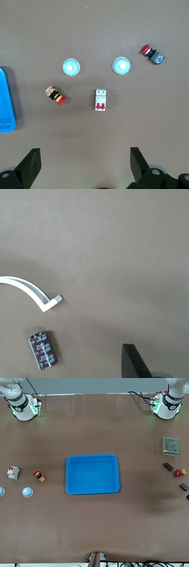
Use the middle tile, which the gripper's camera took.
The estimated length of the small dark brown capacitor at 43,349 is 49 millimeters.
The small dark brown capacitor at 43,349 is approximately 27 millimeters in width.
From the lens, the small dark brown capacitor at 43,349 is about 325 millimeters away.
